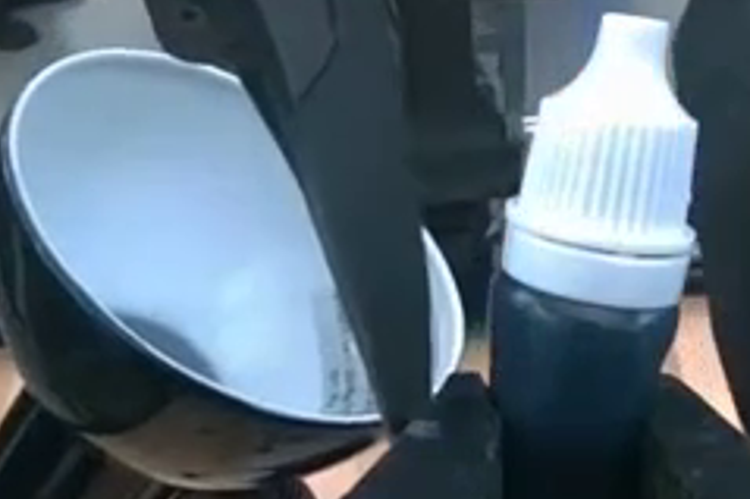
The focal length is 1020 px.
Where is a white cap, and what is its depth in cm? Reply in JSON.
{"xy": [600, 236], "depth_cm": 9.3}
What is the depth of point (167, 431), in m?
0.235
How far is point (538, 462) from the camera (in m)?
0.098
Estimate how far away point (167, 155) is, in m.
0.284
